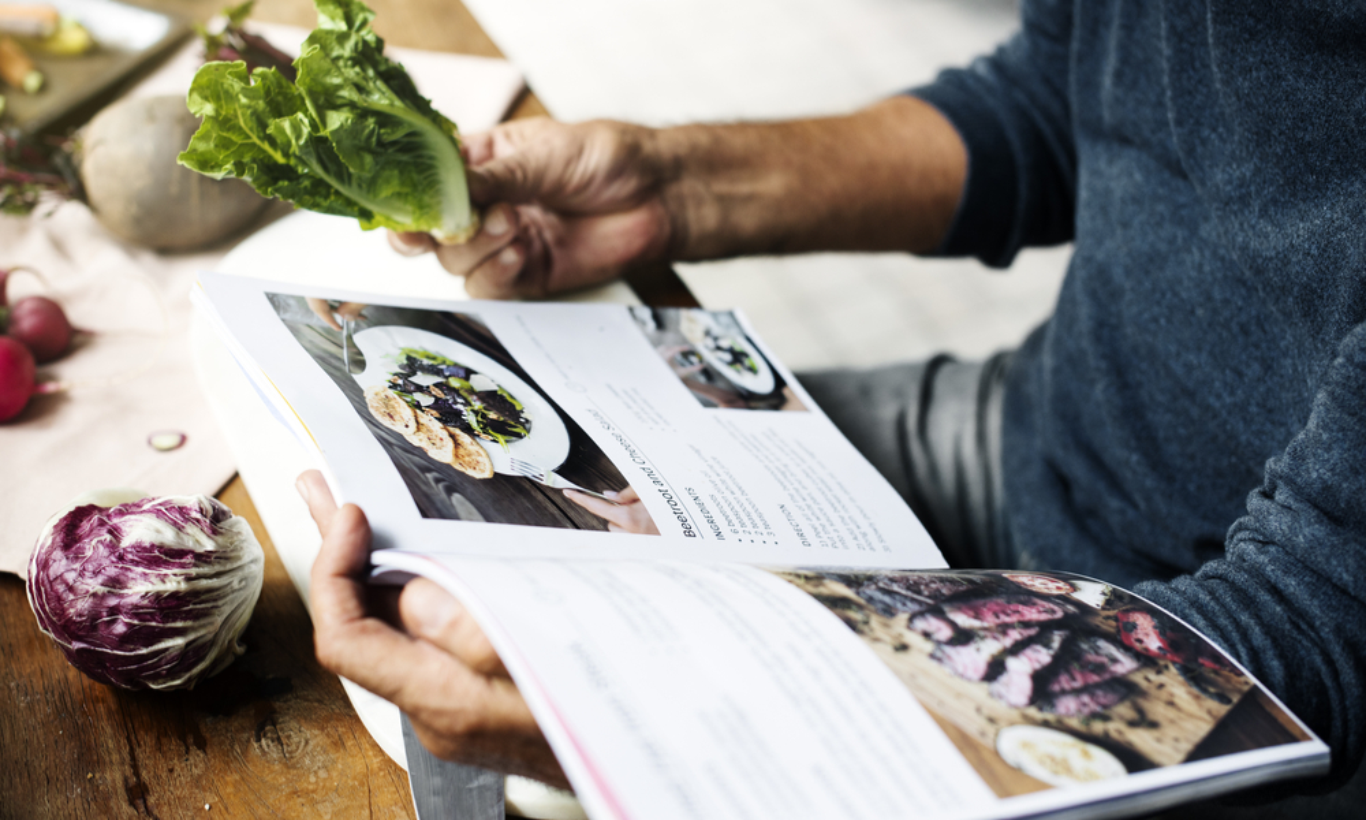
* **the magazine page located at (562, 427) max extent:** 270 millimetres
